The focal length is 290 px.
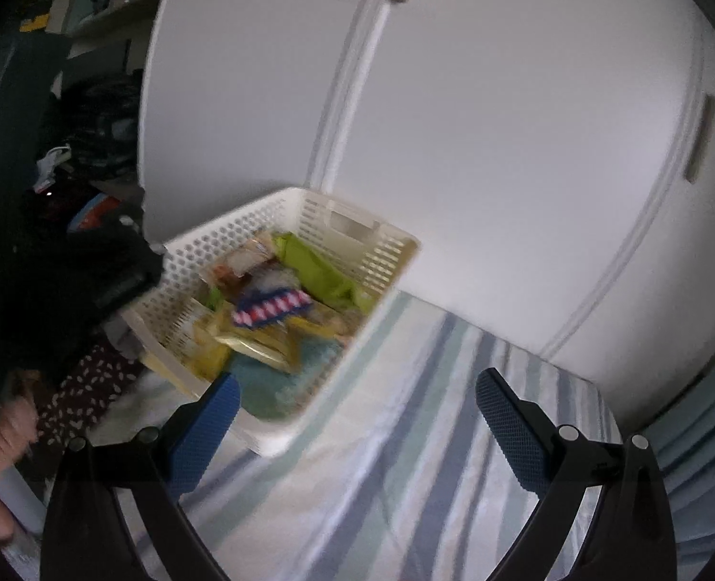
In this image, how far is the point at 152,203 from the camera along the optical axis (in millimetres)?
530

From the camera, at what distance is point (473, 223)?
1.176 feet

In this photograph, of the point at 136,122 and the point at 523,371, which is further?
the point at 136,122

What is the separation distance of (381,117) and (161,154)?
1.478ft

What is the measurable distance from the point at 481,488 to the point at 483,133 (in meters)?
0.402

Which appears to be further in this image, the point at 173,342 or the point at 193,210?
the point at 193,210

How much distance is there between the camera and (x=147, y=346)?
0.156m

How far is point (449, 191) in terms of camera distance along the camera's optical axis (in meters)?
0.347

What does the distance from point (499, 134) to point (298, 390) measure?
34.5 centimetres

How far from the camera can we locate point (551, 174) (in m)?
0.282

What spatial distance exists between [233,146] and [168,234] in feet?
0.993

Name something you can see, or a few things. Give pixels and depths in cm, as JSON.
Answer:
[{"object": "striped bed", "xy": [407, 451], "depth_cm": 26.1}, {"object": "cream basket", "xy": [283, 308], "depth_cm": 20.3}, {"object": "white wardrobe", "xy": [503, 140], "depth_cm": 28.5}]

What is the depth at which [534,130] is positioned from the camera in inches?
10.35

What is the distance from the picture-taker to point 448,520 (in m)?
0.206

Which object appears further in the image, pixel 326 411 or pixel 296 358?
pixel 326 411

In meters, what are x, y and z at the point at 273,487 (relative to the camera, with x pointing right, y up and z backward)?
(-0.070, -0.164, -0.197)

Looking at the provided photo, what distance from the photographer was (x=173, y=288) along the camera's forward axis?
25.6cm

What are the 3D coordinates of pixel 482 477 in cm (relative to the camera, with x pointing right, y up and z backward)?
(13.5, -20.4, -24.9)
